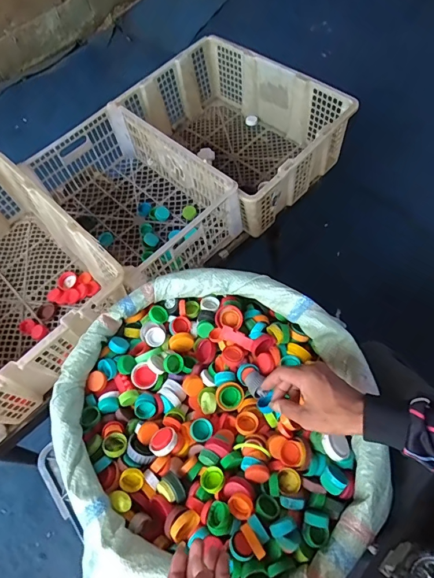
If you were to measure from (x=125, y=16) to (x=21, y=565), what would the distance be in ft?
8.940

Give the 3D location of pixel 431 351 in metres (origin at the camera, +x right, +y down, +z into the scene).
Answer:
(0.703, 0.206, 1.310)

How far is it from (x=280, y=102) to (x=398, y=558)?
3.313ft

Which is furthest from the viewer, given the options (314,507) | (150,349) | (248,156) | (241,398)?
(248,156)

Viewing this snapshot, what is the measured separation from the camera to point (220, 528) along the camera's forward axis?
1.629 feet

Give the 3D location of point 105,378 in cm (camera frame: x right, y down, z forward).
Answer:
(-17.3, 13.9, 62.0)

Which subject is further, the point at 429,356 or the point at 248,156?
the point at 429,356

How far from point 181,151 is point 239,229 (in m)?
0.204

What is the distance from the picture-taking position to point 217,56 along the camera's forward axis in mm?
1116

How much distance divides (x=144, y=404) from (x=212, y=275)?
8.81 inches

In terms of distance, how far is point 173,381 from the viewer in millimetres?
610

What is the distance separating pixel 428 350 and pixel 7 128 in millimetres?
2108

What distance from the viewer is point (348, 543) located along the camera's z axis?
18.35 inches

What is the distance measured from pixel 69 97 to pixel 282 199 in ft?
5.473

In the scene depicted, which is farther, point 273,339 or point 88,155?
point 88,155

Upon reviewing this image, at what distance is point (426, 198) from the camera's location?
1.545m

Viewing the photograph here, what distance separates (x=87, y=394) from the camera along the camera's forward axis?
0.613m

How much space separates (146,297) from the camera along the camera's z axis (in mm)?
654

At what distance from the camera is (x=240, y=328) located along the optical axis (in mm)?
621

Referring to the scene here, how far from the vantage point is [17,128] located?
6.494ft

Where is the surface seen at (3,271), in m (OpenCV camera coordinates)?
(-0.484, -0.039, 0.908)

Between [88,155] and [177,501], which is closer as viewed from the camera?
[177,501]

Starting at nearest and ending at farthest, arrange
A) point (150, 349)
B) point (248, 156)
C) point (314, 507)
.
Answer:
point (314, 507) < point (150, 349) < point (248, 156)
